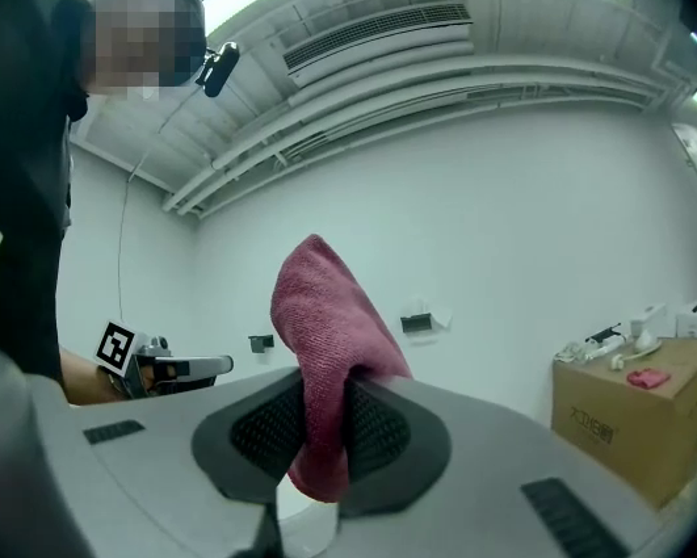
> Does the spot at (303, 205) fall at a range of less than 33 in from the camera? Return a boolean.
false
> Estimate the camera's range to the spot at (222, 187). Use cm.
The depth is 188.5 cm.
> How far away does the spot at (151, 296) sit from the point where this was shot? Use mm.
It's roughly 1357 mm from the lens.
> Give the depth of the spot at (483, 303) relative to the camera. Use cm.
Approximately 103.1 cm.
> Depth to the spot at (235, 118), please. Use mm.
Its depth is about 1251 mm.
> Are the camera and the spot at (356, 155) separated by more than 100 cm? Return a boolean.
true
